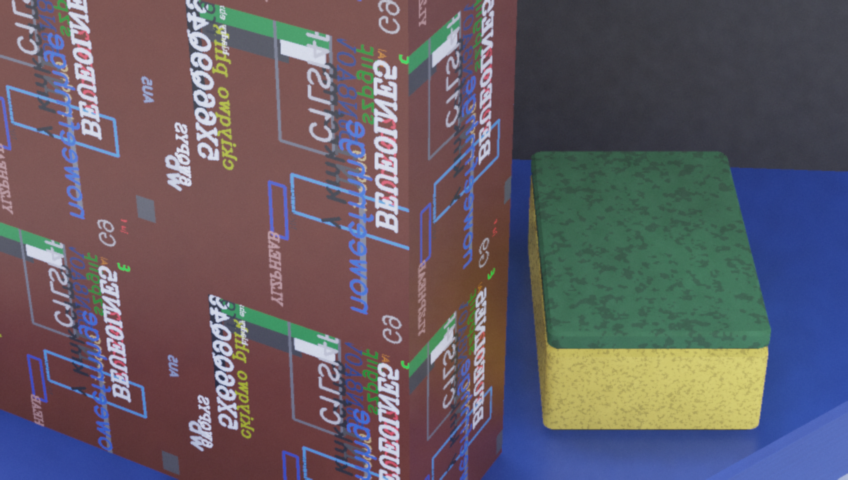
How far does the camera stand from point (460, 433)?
490 mm

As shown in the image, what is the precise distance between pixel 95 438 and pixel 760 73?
0.250 metres

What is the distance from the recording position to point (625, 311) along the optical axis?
0.518m

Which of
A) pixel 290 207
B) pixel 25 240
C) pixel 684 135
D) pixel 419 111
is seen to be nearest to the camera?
pixel 419 111

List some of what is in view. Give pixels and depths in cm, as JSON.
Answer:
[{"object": "sponge", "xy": [644, 293], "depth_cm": 52.5}]

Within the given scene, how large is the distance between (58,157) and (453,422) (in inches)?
4.70

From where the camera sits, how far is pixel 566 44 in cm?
62.1

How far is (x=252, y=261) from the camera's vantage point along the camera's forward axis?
455 mm

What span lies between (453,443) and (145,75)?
125 mm

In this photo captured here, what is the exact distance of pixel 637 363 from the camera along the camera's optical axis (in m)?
0.516

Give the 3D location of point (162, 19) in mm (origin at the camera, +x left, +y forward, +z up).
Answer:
(59, 429, 50)

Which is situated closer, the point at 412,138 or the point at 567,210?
the point at 412,138

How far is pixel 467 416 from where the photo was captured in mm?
491

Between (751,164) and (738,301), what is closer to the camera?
(738,301)

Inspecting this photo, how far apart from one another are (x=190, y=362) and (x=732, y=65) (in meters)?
0.228

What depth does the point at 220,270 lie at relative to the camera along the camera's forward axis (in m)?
0.463

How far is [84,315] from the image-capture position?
497 millimetres

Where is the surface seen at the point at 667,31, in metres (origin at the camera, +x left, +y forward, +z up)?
(-0.079, 0.616, 0.068)
